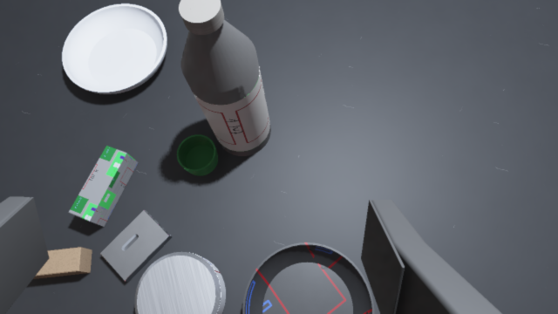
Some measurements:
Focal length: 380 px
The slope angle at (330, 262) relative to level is 58°.
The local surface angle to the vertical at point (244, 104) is 0°.
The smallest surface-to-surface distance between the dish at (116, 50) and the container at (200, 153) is 99 mm.
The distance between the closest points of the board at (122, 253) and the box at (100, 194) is 24 mm.
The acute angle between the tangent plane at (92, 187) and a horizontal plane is 0°.
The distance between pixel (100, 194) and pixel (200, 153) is 117 mm.
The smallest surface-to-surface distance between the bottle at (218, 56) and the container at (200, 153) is 7 mm.
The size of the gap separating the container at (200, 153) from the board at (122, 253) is 63 mm.
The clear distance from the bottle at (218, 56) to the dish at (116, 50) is 100 mm.
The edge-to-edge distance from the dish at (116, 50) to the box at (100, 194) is 74 mm.
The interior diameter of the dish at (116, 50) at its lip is 129 mm.
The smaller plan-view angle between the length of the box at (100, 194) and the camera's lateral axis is 69°.
